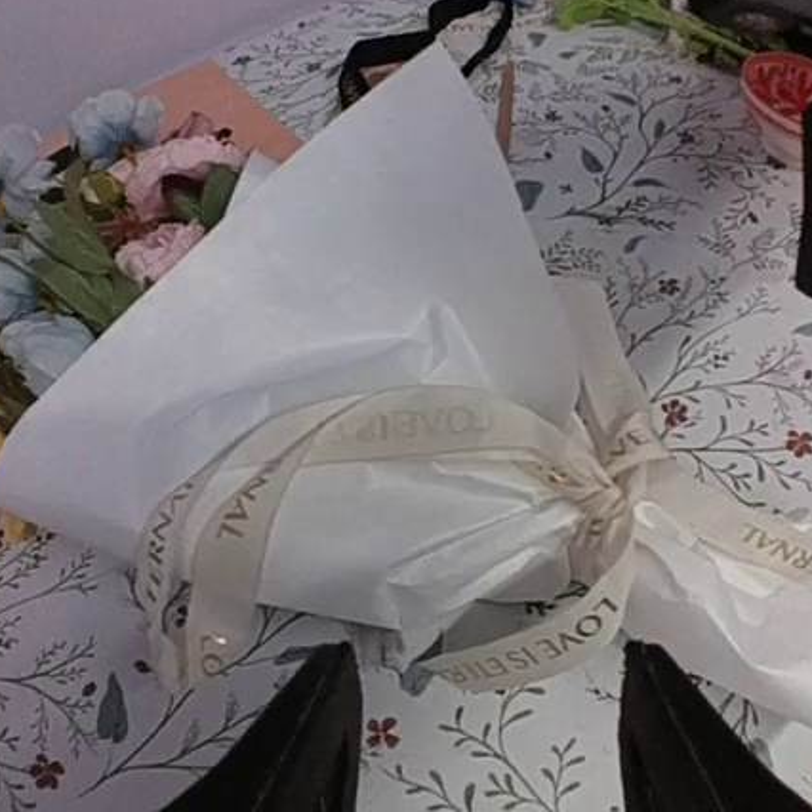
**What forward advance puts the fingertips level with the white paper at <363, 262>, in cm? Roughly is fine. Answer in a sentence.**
The white paper at <363, 262> lies ahead of the gripper tips, along the gripper axis, by 19 cm.

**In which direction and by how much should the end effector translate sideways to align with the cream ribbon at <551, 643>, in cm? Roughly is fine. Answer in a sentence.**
Compared with the fingertips, the cream ribbon at <551, 643> sits off to the side by 2 cm to the right.

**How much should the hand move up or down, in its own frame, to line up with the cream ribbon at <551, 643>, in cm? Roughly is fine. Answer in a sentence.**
The TCP, moving up or down in the tool frame to center on the cream ribbon at <551, 643>, needs to go 10 cm down.

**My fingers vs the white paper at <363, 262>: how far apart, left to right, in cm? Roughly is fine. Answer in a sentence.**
The sideways correction needed to align the end effector with the white paper at <363, 262> is 5 cm to the left.

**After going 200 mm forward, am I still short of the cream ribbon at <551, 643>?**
nope

